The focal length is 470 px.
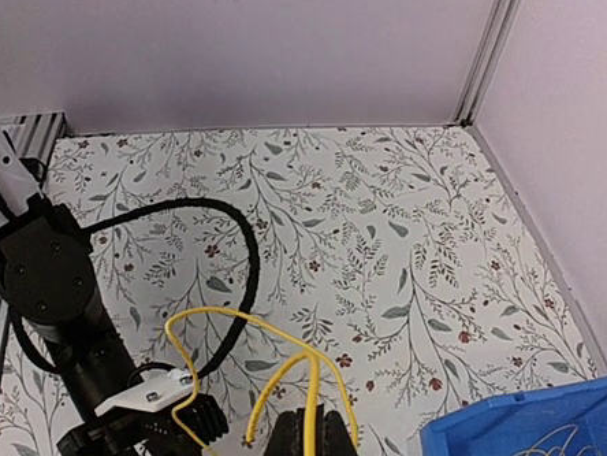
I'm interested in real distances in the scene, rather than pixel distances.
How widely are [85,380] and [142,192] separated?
36.6cm

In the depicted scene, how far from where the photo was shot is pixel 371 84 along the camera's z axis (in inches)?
30.23

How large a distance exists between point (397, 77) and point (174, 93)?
0.379 meters

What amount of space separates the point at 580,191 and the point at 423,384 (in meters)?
0.349

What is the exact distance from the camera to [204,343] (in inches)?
19.23

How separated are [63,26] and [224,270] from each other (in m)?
0.443

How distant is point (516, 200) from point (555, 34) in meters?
0.271

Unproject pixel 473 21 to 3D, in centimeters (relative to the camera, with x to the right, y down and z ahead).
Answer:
(28.6, -34.1, 69.0)

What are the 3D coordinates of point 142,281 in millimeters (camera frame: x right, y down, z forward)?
(-189, 65, 527)

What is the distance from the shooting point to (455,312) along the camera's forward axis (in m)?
0.544

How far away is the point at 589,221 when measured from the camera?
55.6cm

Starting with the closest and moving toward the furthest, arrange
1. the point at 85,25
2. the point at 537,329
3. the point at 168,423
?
the point at 168,423 < the point at 537,329 < the point at 85,25

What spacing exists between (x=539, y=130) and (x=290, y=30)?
0.416 metres

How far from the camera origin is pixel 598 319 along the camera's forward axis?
54.6cm

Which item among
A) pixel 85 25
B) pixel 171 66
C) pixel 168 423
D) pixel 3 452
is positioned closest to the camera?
pixel 168 423

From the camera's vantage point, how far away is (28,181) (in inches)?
11.88

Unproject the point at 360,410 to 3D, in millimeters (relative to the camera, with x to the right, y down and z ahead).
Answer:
(58, 189, 458)

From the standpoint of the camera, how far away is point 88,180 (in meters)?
0.617

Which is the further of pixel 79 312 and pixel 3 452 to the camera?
pixel 3 452

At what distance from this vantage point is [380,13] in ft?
2.174

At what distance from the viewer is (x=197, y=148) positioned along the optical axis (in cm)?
68.3

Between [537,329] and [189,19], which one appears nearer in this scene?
[537,329]

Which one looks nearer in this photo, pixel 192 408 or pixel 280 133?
pixel 192 408
